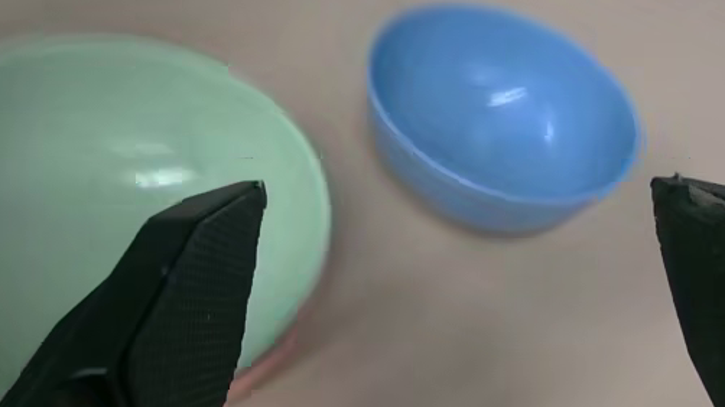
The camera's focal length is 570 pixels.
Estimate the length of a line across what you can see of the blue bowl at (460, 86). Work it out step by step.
Actual span ≈ 12.3 cm
Endpoints: (390, 23), (589, 203)
Span in pixels = sqrt((589 - 390)^2 + (203 - 23)^2) = 268 px
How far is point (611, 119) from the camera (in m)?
0.30
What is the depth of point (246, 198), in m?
0.09
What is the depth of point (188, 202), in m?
0.08
